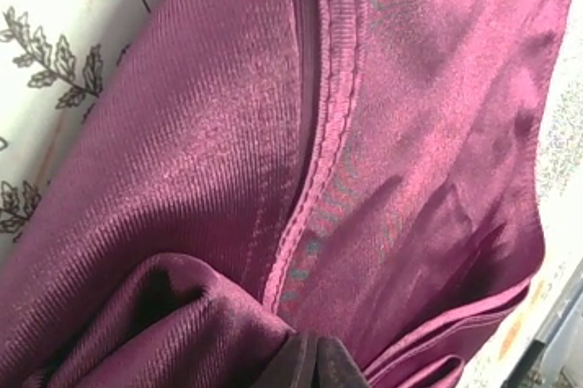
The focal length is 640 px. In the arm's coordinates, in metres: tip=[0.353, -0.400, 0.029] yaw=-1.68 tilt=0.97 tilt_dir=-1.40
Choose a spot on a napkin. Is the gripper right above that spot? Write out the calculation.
Napkin: pixel (428, 69)
Where the gripper would land: (311, 346)
Offset right in the picture ≈ 0.065 m
Offset up in the picture ≈ 0.045 m
Picture right, in the arm's axes = (cos(yaw), sin(yaw)) = (cos(-1.68), sin(-1.68)) = (-0.109, -0.994)
Picture up, in the arm's axes = (-sin(yaw), cos(yaw)) = (0.994, -0.109)
Move = offset right · picture right + offset up · picture up = 0.065 · (-0.109, -0.994) + 0.045 · (0.994, -0.109) = (0.038, -0.070) m
Goal = tip + move = (0.353, -0.400) + (0.038, -0.070) = (0.391, -0.470) m
Distance to move = √(0.038² + (-0.070)²) = 0.080 m
Lined up (within 0.02 m)? 0.080 ≥ 0.02, so no
